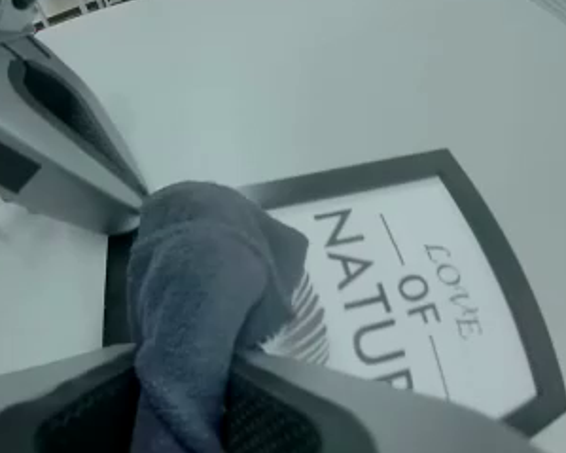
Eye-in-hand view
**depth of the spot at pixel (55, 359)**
About 10.7 cm.

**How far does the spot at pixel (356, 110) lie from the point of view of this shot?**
About 20.5 cm.

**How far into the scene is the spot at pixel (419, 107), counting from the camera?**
About 21.3 cm.

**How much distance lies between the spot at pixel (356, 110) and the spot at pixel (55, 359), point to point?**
About 24.3 cm.

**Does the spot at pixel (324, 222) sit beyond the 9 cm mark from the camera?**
Yes.

